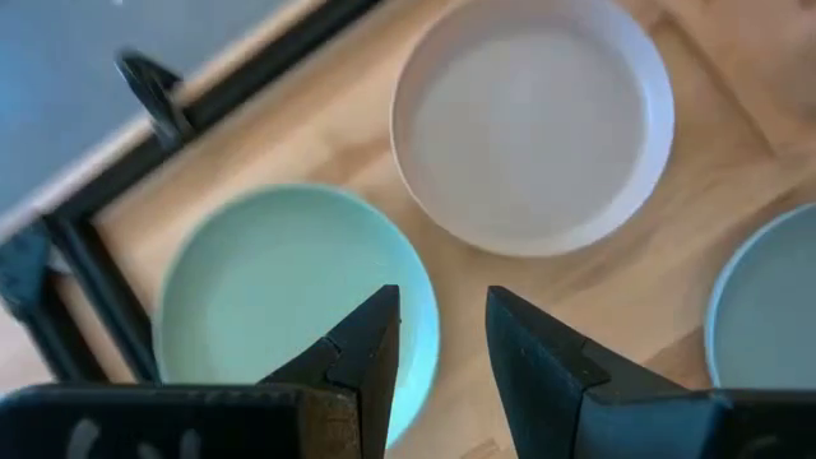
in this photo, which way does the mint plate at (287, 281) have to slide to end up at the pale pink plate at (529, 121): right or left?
right

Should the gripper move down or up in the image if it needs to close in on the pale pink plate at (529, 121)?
up

